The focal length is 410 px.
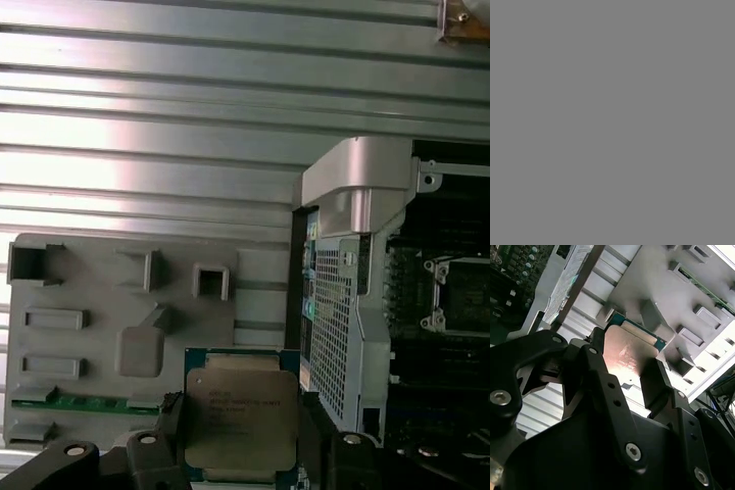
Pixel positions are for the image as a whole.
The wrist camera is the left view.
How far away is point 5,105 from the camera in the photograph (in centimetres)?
38.9

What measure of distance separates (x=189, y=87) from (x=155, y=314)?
0.753 feet

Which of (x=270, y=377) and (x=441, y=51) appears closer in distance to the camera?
(x=270, y=377)

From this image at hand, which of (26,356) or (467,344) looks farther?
(467,344)

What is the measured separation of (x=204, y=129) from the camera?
15.89 inches

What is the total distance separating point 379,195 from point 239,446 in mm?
161

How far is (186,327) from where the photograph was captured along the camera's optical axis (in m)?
0.392

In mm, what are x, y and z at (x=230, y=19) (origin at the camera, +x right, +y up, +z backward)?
(-15, 227, -408)

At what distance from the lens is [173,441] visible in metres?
0.117

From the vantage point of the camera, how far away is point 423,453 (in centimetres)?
10.7

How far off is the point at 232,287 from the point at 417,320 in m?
0.179

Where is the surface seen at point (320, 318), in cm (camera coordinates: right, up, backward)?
(6.0, -5.9, -32.8)

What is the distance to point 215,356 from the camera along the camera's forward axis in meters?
0.161

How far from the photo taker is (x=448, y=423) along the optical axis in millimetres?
374

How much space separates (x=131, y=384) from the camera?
1.265 ft

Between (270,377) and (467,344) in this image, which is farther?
(467,344)

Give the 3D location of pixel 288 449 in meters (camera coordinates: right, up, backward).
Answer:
(0.016, -0.077, -0.153)

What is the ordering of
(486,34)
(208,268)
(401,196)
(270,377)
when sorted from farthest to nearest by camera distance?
(486,34)
(208,268)
(401,196)
(270,377)

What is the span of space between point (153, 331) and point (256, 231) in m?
0.180

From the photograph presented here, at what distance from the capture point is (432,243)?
0.398 metres

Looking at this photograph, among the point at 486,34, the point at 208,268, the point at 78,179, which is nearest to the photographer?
the point at 208,268

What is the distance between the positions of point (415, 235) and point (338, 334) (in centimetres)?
16.2

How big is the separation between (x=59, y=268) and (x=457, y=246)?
1.260 ft
